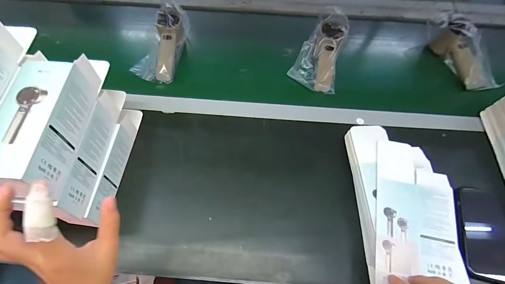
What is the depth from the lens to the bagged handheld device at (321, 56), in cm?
55.0
